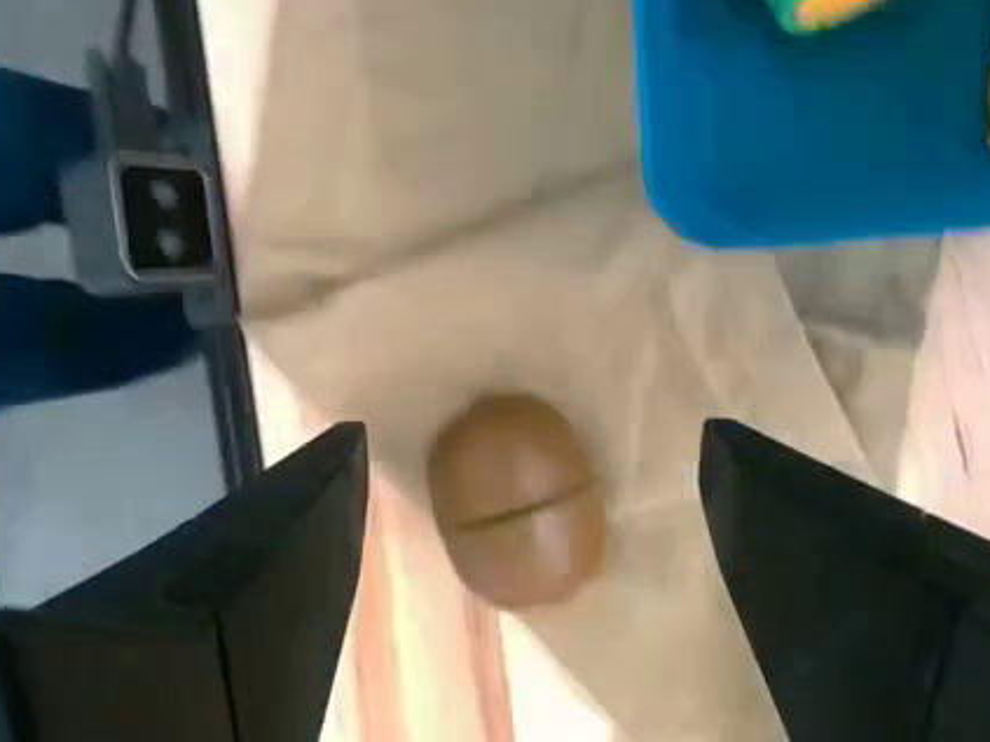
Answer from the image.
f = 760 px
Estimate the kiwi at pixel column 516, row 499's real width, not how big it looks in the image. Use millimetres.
roughly 51 mm
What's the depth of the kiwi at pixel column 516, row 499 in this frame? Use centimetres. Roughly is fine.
roughly 22 cm
